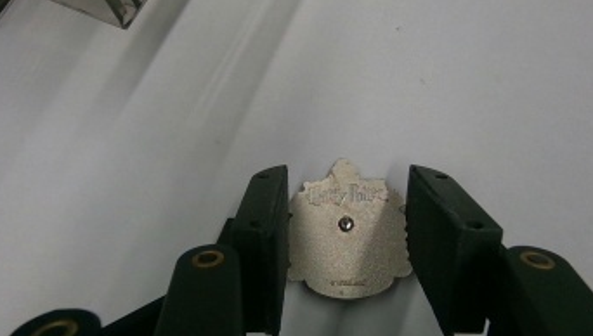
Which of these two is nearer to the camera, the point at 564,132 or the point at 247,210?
the point at 247,210

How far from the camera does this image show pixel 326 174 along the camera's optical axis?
0.11 metres

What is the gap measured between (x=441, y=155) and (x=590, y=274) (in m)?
0.05

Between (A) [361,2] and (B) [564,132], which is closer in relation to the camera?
(B) [564,132]

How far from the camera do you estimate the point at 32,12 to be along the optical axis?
145mm

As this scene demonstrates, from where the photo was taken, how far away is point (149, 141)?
12.4cm

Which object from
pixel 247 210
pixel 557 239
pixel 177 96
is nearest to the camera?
pixel 247 210

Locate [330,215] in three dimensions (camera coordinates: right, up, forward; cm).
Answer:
(0.8, -1.2, 9.2)

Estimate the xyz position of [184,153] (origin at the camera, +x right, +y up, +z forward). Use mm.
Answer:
(-35, 5, 121)

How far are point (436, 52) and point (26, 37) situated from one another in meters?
0.15

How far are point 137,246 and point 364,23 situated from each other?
105 millimetres

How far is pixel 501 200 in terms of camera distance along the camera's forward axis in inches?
4.24

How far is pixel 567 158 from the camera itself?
4.33 inches

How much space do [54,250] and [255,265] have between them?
0.256 feet

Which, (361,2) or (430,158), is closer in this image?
(430,158)

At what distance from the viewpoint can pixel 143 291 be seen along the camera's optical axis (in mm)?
109

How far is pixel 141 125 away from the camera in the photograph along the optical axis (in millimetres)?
126

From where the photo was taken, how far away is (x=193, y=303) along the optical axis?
0.186 ft

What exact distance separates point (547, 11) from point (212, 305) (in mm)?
144

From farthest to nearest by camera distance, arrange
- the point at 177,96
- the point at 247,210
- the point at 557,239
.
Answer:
the point at 177,96
the point at 557,239
the point at 247,210

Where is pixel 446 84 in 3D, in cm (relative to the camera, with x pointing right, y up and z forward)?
(4.9, 2.8, 12.1)

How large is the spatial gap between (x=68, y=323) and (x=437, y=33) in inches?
5.09

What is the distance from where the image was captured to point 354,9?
13.4 cm
